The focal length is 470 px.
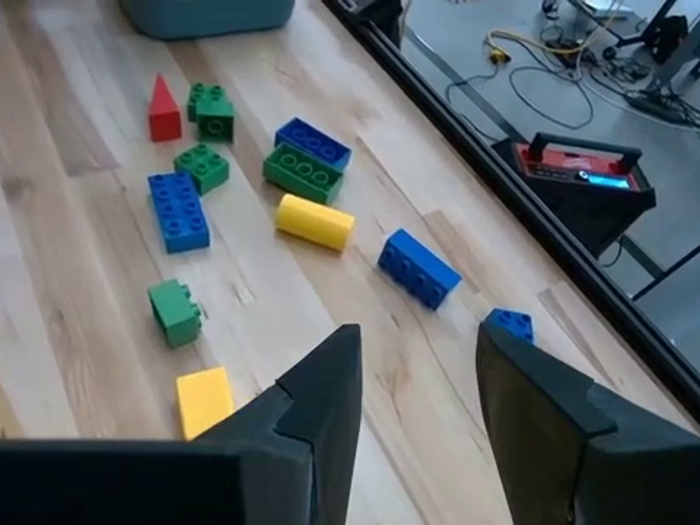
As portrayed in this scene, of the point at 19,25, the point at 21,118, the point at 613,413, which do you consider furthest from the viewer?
the point at 19,25

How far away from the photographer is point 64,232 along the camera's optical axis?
0.358 metres

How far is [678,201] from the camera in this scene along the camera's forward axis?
2.202 metres

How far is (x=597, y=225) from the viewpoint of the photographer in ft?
4.809

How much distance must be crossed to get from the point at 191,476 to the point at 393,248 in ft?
1.130

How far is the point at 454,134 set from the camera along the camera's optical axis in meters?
0.514

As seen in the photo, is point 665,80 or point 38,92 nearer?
point 38,92

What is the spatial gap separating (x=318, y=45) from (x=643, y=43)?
342.2 cm

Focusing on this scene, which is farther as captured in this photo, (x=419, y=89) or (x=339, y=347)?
(x=419, y=89)

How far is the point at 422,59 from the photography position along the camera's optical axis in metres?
2.449

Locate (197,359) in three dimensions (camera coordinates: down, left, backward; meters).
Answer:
(0.065, 0.102, -0.322)

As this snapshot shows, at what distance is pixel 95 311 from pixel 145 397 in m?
0.073

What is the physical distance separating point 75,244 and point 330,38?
1.301 ft

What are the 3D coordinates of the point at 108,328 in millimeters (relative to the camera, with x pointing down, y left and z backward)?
(44, 160, -322)

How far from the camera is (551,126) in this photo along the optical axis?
2339 mm

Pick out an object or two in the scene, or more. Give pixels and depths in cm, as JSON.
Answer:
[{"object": "loose blocks", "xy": [306, 219], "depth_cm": 38.2}]

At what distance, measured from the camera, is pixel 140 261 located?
35.6 cm

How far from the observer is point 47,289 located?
0.330m
